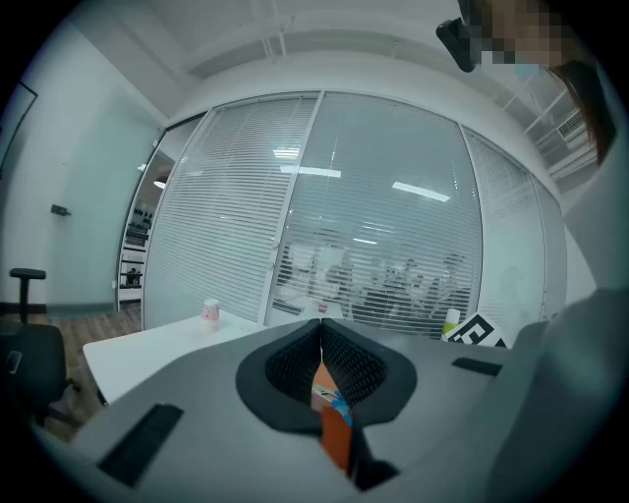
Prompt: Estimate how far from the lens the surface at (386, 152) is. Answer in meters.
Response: About 0.70 meters

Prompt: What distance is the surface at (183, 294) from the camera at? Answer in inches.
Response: About 28 inches

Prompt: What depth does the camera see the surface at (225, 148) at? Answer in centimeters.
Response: About 82 centimeters

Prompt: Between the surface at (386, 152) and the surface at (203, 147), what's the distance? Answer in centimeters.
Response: About 131 centimeters

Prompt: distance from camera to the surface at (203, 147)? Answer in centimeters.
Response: About 86 centimeters

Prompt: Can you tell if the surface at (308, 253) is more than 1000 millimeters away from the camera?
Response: Nope

